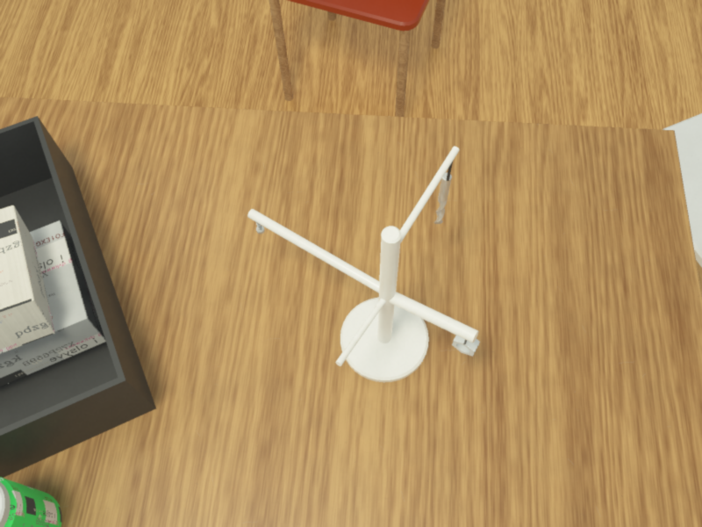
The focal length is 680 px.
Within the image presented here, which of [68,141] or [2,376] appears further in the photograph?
[68,141]

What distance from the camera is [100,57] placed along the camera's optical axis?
7.626 ft

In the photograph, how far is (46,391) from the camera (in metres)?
0.852

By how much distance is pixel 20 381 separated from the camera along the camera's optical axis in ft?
2.815

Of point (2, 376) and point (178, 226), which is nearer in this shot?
point (2, 376)

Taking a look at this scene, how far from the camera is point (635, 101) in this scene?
7.194 feet

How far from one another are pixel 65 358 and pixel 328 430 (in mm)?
351

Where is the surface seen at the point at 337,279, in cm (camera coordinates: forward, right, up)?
(91.6, -1.8, -2.2)

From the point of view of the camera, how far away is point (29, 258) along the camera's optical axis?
0.798 m

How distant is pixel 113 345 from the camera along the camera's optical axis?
753 mm

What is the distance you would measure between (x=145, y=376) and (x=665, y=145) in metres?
0.804

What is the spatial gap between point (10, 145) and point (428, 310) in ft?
1.999

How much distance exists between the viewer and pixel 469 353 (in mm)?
751

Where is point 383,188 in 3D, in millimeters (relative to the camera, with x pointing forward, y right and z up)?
(979, 46, 108)

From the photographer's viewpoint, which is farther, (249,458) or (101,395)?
(249,458)

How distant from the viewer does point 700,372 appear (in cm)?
84.8

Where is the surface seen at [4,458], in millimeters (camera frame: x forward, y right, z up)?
(763, -389, -219)

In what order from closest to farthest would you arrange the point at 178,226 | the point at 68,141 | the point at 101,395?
the point at 101,395 < the point at 178,226 < the point at 68,141

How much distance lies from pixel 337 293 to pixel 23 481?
1.450 feet

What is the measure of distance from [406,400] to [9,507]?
0.446 m

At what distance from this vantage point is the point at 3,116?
105.2cm

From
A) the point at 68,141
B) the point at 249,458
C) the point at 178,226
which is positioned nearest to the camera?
the point at 249,458

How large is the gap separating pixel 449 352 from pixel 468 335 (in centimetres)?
17.0
